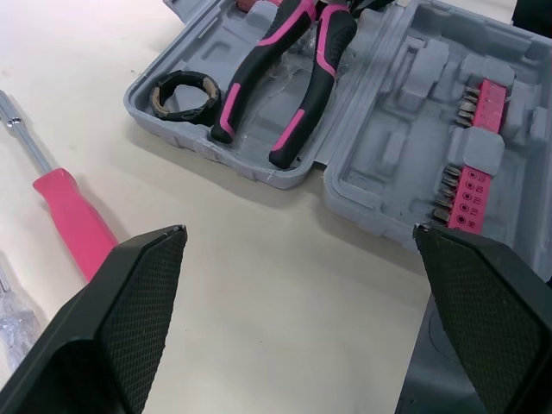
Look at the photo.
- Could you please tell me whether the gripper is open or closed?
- The gripper is open.
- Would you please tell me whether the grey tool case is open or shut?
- The grey tool case is open.
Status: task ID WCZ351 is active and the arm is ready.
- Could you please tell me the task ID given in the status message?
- The task ID is WCZ351.
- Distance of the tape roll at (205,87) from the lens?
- about 225 mm
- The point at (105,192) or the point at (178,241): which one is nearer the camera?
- the point at (178,241)
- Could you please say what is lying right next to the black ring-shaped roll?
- A pink-and-black handled tool
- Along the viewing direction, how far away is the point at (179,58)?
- about 235 mm
